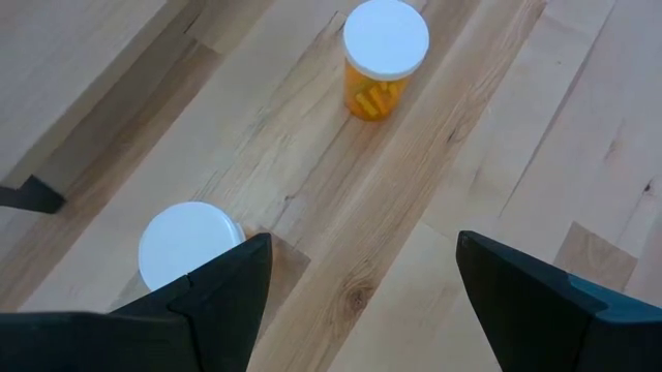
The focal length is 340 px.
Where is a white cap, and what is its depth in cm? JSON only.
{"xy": [385, 34], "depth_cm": 17.3}
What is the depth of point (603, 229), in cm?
22.1
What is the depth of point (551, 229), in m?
0.220
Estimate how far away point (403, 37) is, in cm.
17.3
